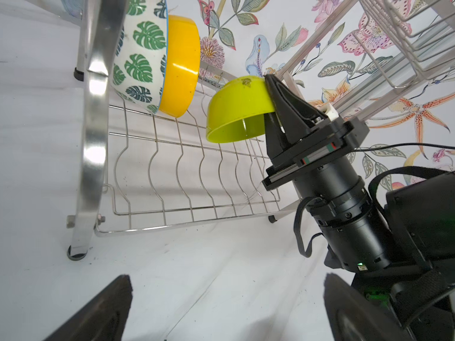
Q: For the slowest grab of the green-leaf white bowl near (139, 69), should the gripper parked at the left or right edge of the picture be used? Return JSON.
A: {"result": "right"}
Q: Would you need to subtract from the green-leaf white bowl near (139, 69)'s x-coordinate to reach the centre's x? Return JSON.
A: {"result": "no"}
